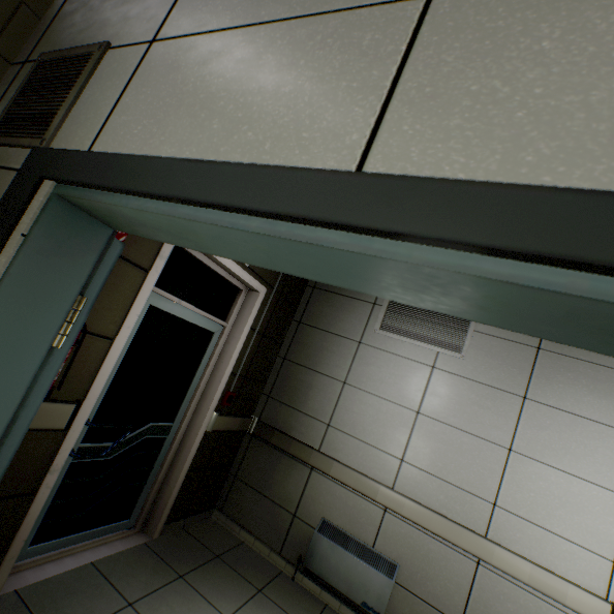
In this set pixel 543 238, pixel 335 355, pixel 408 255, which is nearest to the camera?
pixel 543 238

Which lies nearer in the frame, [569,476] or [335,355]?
[569,476]

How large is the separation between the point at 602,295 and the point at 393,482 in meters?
3.32

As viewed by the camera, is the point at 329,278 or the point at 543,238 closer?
the point at 543,238

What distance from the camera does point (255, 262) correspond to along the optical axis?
2.65 ft

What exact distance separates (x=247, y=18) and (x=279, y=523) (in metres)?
3.96

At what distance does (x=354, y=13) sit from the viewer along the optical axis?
0.70 m

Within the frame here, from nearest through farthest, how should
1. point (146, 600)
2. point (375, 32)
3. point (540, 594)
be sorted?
point (375, 32) < point (146, 600) < point (540, 594)

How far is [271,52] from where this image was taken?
0.77 m

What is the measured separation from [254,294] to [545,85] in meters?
3.04

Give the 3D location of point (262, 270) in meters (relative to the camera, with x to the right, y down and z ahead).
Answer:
(-0.46, -0.37, 3.35)

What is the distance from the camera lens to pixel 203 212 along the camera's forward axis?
69 cm

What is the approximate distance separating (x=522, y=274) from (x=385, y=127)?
0.33 metres

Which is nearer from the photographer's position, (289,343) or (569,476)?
(569,476)

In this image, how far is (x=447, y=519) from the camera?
290 cm

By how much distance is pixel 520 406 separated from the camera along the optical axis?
3036mm

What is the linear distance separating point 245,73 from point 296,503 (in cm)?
373

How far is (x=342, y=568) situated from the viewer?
2.98 metres

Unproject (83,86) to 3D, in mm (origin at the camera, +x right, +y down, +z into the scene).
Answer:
(-718, -707, 1065)

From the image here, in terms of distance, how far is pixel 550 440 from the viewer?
288 cm

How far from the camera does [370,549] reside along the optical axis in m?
3.03

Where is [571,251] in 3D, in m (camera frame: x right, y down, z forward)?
(0.31, -0.06, 0.40)

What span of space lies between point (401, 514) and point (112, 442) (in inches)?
102
